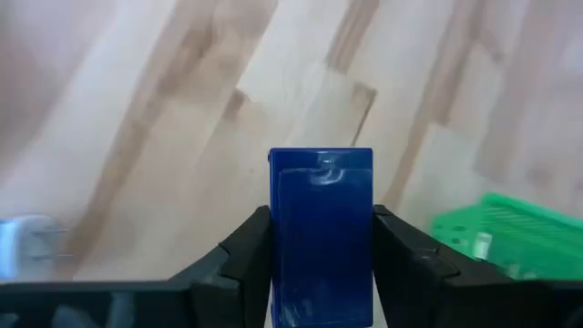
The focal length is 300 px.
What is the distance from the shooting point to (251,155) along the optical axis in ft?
0.61

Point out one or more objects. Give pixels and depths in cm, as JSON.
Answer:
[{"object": "blue block", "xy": [321, 231], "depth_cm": 9.5}]

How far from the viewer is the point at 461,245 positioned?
0.16 meters

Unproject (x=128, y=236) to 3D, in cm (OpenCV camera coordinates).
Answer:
(-9.6, 4.0, 17.0)

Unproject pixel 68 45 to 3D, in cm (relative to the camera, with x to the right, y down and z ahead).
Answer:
(-13.6, -7.4, 17.6)

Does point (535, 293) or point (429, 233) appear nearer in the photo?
point (535, 293)

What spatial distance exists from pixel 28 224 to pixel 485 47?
315 millimetres

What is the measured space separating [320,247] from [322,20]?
0.554 ft

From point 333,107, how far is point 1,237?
188 mm

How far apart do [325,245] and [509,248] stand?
0.599 ft

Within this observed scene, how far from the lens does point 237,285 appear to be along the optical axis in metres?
0.06

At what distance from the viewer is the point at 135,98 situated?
17.9 cm

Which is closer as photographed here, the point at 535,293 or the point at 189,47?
the point at 535,293

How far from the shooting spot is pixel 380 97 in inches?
8.10

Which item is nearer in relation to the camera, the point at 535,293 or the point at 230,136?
the point at 535,293

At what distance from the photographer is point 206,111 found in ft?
0.61

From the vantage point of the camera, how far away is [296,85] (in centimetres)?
19.7

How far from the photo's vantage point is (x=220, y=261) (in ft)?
0.22
